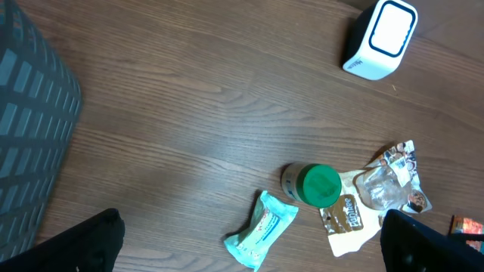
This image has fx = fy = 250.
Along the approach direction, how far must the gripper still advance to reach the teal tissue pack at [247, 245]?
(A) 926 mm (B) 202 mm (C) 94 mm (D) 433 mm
(B) 202 mm
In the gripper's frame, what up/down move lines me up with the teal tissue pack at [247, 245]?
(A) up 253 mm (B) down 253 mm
(B) down 253 mm
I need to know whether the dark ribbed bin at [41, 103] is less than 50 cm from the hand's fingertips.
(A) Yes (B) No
(A) Yes
